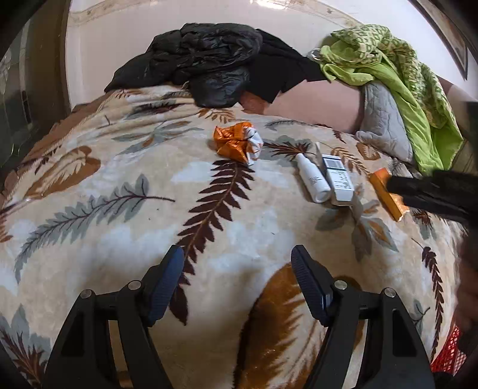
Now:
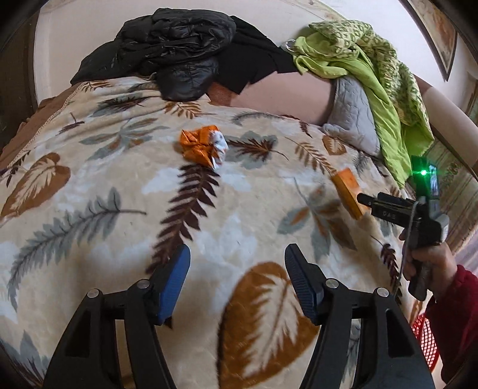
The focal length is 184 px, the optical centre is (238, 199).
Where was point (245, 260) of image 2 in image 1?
[280, 255]
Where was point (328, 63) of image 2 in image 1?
[354, 70]
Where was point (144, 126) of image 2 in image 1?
[178, 127]
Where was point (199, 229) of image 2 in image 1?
[231, 220]
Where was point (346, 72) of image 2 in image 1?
[372, 78]
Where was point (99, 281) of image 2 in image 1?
[113, 263]
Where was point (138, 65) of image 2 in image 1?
[171, 74]
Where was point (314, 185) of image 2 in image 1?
[352, 186]
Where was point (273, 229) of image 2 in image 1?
[312, 226]
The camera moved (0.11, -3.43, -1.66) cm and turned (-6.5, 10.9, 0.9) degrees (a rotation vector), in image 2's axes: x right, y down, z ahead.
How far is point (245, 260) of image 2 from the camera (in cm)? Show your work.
Match in image 1: (280, 255)
Lens distortion: small
Without the rotation = (280, 255) rotated by (6.5, -10.9, -0.9) degrees = (244, 231)
Parallax in y = 231 − 260 = -29 px
Pixels from centre = 231 − 199 = 32 px
Depth = (focal length × move down − pixels from centre × move ahead) / parallax = (184 × (-3.43) − 32 × (-1.66)) / (-29) = (-631.12 − (-53.12)) / (-29) = -578 / (-29) = 19.9 cm
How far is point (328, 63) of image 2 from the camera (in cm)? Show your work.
Match in image 1: (354, 70)
Lens distortion: too large to triangulate
Depth by eye ≈ 52.8 cm
